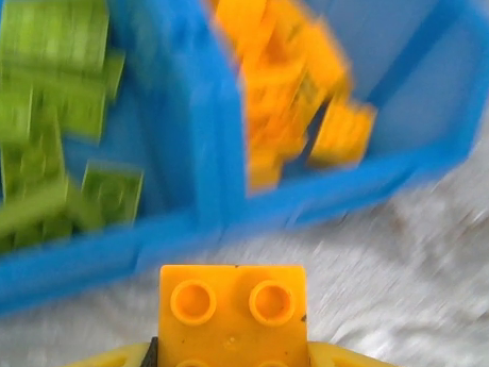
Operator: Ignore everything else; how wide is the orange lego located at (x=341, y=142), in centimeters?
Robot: 3.3
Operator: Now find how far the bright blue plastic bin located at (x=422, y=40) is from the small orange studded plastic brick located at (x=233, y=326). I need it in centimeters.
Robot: 22.0
